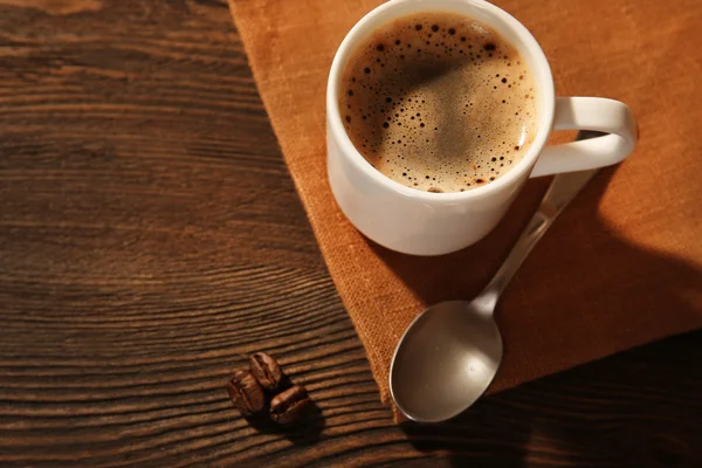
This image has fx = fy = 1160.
Give your best guess for how wide the roasted coffee bean at <246, 393> is. I need it in millimetres.
Answer:
9
How broad is the metal spoon at <467, 331>? I need it in millimetres.
Answer:
23
The length of the roasted coffee bean at <246, 393> is what? I need it in millimetres.
Answer:
13
Let me know the depth of the spoon handle at <537, 228>. I need it in millimetres.
Answer:
324
Estimate depth: the metal spoon at <467, 331>. I need it in millimetres.
Answer:
321
